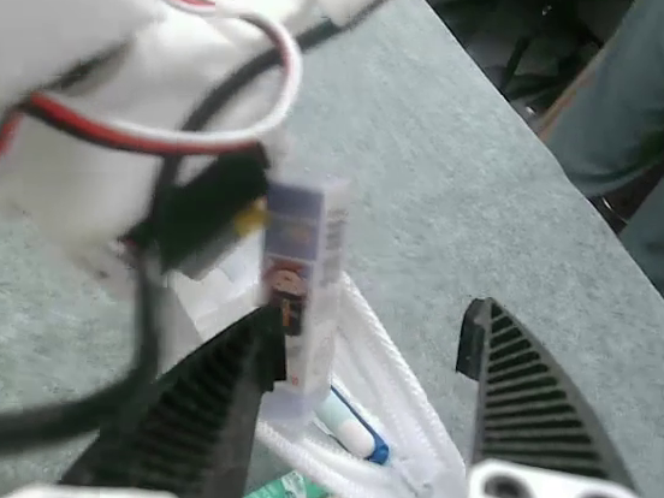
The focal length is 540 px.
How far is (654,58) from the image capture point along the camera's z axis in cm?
68.7

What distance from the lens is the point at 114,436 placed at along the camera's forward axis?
0.293ft

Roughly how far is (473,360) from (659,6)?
0.72 m

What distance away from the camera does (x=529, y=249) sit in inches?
17.62

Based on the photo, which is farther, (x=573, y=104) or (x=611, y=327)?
(x=573, y=104)

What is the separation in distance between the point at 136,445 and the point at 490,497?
0.06 meters

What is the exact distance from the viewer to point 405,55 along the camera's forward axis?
532 millimetres

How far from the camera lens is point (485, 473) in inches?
3.13

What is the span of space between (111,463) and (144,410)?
0.01 metres

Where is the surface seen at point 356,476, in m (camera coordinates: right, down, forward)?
(0.007, 0.062, 0.151)

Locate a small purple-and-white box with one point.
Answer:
(302, 279)

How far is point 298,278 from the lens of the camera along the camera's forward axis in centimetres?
14.2

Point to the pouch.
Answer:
(385, 425)

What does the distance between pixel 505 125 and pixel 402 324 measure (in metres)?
0.25

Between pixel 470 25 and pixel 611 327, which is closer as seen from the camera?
pixel 611 327

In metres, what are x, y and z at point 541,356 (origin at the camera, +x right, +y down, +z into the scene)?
(0.041, 0.021, 0.109)

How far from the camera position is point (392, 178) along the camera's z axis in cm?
44.4

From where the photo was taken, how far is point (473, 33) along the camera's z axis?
63.32 inches

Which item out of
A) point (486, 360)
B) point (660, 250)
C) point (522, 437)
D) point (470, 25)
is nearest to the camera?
point (522, 437)
